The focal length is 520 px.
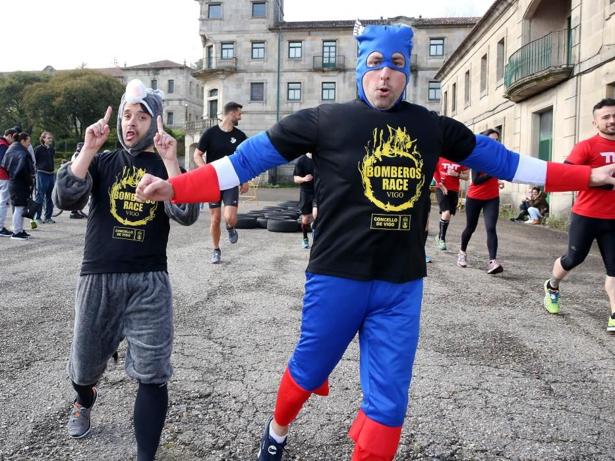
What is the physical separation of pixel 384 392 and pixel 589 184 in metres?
1.48

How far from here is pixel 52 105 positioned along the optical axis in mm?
56389

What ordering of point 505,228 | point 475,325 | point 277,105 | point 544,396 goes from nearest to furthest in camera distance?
point 544,396, point 475,325, point 505,228, point 277,105

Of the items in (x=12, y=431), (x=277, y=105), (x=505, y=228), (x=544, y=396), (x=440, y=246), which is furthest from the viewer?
(x=277, y=105)

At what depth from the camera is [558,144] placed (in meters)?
16.7

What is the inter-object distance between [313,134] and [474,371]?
7.84 feet

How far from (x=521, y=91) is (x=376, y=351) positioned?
19.0 m

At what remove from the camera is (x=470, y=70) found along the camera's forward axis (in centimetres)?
2843

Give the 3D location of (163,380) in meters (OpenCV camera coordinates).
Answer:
(-0.68, 0.71, 2.44)

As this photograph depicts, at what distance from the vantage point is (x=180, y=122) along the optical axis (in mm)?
76926

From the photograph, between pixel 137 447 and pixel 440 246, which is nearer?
pixel 137 447

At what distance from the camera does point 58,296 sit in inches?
231

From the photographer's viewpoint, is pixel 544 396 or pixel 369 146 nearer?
pixel 369 146

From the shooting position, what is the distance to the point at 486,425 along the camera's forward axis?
117 inches

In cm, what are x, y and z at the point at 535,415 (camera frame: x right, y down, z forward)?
(137, 111, 312)

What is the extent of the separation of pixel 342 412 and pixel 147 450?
1201mm

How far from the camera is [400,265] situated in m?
2.31

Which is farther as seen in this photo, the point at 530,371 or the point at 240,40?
the point at 240,40

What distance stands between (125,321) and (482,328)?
3.59 metres

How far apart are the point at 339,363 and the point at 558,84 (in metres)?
16.3

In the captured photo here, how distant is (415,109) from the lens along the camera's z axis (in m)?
2.44

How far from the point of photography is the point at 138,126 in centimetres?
271

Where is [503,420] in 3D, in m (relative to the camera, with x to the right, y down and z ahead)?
(1.15, 1.12, 3.05)
